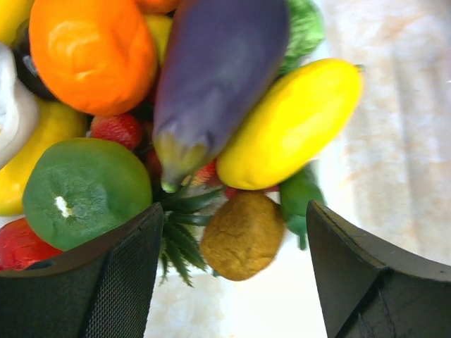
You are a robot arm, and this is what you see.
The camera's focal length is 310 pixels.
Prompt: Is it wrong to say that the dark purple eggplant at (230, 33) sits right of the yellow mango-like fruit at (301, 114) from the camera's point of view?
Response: Yes.

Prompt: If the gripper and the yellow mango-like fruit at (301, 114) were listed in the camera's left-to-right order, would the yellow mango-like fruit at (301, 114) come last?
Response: Yes.

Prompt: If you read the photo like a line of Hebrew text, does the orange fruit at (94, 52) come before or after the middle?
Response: After.

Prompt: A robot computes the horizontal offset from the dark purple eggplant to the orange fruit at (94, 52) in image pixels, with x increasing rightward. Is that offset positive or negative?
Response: Negative.

